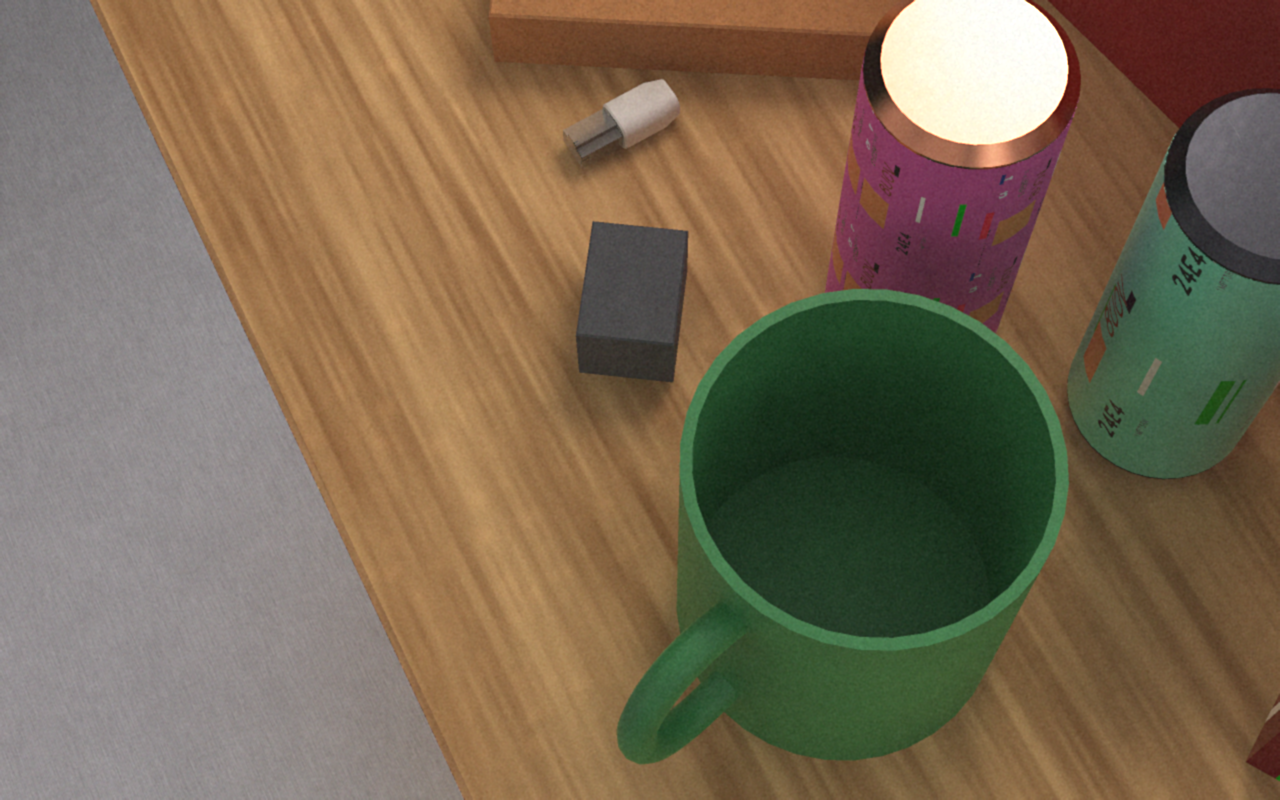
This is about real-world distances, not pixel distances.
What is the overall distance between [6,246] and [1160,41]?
127.0cm

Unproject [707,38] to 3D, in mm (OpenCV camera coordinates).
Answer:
(21, -112, 625)

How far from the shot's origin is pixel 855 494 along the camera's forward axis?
0.582 meters

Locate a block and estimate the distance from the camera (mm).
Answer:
[632,301], 582 mm

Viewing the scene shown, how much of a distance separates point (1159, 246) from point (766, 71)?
7.33 inches

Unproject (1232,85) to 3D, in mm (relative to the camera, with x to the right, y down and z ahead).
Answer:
(175, -93, 596)

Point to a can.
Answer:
[953,150]

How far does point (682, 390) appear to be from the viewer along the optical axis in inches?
23.62

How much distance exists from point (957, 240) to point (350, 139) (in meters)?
0.215

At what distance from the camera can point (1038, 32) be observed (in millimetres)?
490

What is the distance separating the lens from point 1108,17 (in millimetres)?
630

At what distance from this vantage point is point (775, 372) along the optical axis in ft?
1.701

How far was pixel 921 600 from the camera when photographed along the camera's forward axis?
569 millimetres

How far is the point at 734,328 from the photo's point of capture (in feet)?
1.995

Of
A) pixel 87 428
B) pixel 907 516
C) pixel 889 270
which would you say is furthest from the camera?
pixel 87 428

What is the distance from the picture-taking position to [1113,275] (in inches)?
21.11

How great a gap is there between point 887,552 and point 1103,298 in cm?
9.4

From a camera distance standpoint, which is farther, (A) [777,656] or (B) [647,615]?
(B) [647,615]

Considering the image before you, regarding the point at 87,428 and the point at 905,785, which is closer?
the point at 905,785
